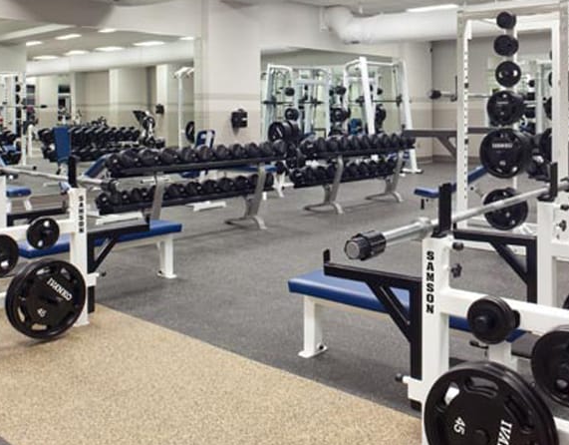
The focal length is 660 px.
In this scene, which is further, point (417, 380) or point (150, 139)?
point (150, 139)

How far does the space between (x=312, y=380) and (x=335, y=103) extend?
25.9 feet

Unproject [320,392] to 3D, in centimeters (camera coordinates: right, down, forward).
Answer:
(14, 65, 255)

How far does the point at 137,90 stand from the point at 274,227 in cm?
414

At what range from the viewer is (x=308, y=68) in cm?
946

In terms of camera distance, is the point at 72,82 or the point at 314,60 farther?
the point at 314,60

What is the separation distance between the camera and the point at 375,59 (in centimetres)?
1214

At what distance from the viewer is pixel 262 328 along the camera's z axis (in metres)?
3.33

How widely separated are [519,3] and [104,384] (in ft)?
11.4

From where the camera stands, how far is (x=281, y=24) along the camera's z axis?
388 inches

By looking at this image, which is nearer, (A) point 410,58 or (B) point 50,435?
(B) point 50,435

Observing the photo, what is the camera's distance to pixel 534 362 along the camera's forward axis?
1.63 m

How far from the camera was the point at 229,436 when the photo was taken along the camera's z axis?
2.20 m

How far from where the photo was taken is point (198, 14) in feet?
28.7

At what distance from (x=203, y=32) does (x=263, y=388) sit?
7.00 meters

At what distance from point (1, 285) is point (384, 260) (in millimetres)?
2558

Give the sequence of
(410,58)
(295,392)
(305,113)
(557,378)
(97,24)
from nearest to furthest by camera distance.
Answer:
(557,378), (295,392), (97,24), (305,113), (410,58)

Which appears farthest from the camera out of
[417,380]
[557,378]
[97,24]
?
[97,24]

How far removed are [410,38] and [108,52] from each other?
4.27 metres

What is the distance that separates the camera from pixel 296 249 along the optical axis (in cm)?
521

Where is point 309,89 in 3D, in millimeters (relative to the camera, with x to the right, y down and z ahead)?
(370, -1974, 9863)

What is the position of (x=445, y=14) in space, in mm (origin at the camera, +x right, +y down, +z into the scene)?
(2260, -2908, 9269)

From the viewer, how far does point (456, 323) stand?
235 cm
